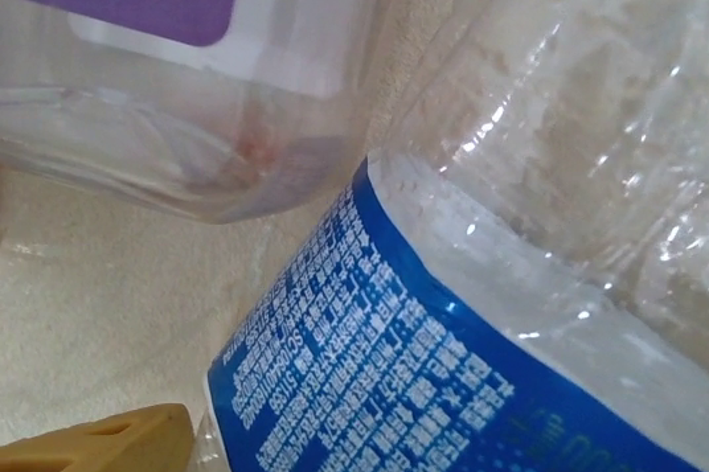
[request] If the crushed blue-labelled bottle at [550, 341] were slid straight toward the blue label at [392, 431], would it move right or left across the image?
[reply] Left.
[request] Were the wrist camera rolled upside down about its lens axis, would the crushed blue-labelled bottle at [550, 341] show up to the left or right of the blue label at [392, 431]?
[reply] Left.
